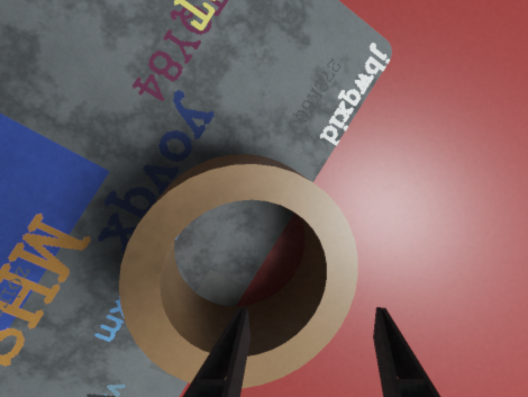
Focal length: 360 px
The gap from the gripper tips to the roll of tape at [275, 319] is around 8.3 centimetres.
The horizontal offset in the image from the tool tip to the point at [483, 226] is 12.2 centimetres to the right.
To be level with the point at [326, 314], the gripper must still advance 4.3 centimetres.
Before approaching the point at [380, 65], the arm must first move 4.2 centimetres to the right and 6.1 centimetres up.
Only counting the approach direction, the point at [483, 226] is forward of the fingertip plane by 12.4 centimetres.
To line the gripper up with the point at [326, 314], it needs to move 0.7 centimetres to the right.
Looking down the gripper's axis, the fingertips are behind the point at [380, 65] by 13.7 centimetres.
